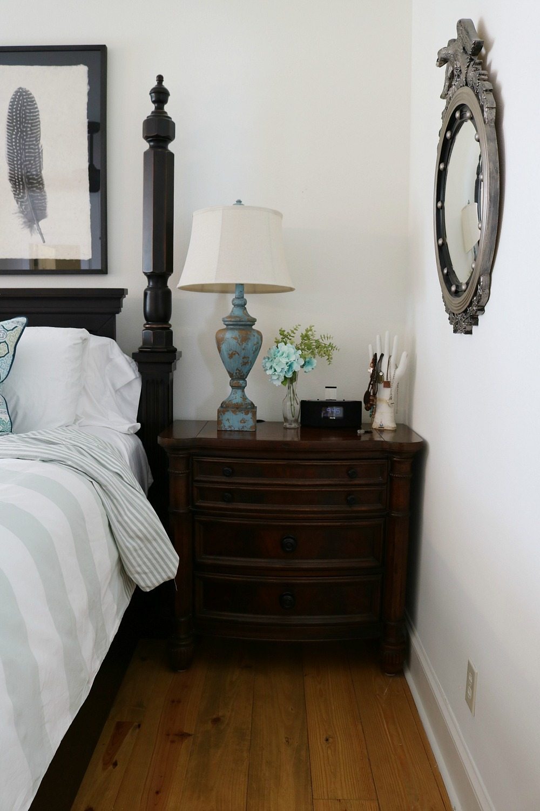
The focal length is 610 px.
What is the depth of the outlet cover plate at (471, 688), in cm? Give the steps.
Edges: (469, 660), (473, 716)
Physical size ≈ 13.2 cm
Apparent size = sqrt((473 - 469)^2 + (716 - 660)^2) = 56 px
Depth = focal length * physical size / apparent size = 610 * 13.2 / 56 = 143.8 cm
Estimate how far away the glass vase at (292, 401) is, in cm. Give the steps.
Edges: (293, 375), (293, 429)
Physical size ≈ 19.3 cm
Apparent size = 429 - 375 = 54 px
Depth = focal length * physical size / apparent size = 610 * 19.3 / 54 = 218.0 cm
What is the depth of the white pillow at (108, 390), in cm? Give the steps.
Edges: (108, 338), (108, 428)
Physical size ≈ 32.9 cm
Apparent size = 428 - 338 = 90 px
Depth = focal length * physical size / apparent size = 610 * 32.9 / 90 = 223.0 cm
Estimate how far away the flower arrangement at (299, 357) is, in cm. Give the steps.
Edges: (263, 370), (331, 337)
Physical size ≈ 26.2 cm
Apparent size = sqrt((331 - 263)^2 + (370 - 337)^2) = 76 px
Depth = focal length * physical size / apparent size = 610 * 26.2 / 76 = 210.3 cm
